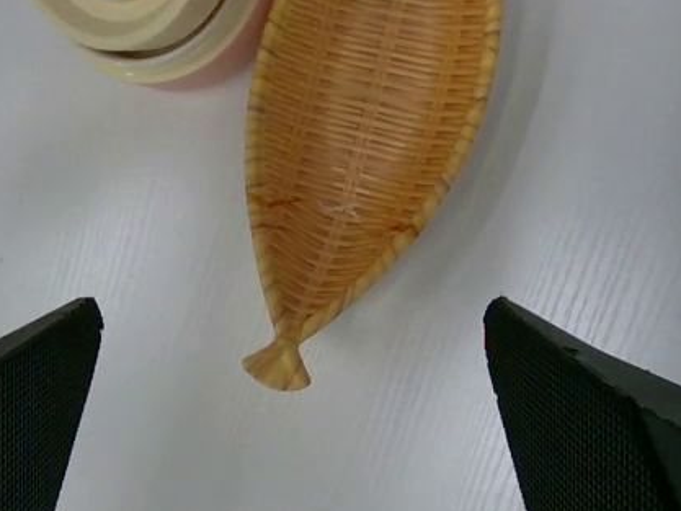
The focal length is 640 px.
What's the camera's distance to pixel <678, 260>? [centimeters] 29.3cm
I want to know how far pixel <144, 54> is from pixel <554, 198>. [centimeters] 20.0cm
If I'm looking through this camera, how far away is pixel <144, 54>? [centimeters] 28.2cm
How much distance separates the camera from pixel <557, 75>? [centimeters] 29.8cm
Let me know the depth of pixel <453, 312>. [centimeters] 31.6cm
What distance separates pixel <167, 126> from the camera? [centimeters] 34.0cm
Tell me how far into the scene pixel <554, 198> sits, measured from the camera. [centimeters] 30.2cm
